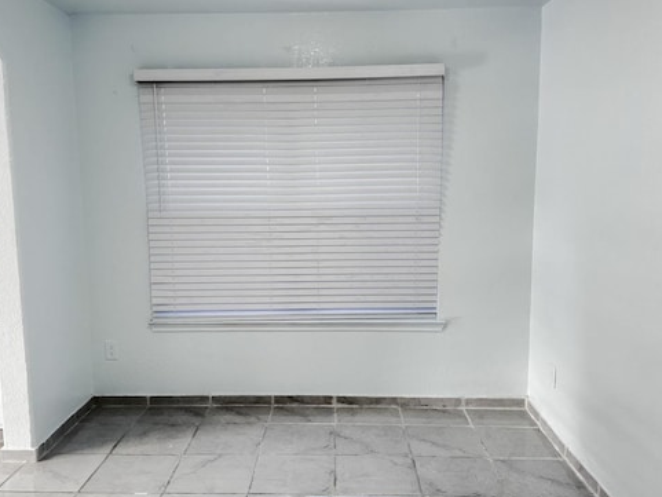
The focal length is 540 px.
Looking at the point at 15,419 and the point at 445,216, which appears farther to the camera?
the point at 445,216

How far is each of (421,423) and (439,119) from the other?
185cm

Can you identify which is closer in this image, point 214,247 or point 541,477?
point 541,477

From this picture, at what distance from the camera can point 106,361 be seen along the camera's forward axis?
3.51 m

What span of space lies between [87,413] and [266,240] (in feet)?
5.24

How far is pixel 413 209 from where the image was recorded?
11.2ft

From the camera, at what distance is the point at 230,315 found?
11.5ft

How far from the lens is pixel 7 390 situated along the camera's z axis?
2.77 metres

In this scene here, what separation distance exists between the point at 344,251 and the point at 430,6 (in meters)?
1.53

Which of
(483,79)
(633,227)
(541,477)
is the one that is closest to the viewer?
(633,227)

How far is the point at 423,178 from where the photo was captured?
339 cm

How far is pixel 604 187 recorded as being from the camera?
8.27ft

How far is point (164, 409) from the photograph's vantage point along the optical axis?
3.48 m

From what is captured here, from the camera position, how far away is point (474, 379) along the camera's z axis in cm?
353

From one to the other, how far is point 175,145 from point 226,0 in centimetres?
89

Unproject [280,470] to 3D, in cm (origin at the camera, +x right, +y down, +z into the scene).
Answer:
(-26, 113, 275)

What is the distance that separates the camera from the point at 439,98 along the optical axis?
3325mm

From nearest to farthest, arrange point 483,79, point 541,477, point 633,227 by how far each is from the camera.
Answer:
point 633,227, point 541,477, point 483,79

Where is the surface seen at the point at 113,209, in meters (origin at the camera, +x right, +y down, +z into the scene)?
(-1.38, -0.24, 3.41)

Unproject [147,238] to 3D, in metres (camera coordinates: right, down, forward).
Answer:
(-1.16, -0.06, 3.42)

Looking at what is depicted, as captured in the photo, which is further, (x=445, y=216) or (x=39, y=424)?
(x=445, y=216)

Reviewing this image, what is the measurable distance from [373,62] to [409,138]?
504 millimetres

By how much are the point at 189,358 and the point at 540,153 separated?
2.54 m
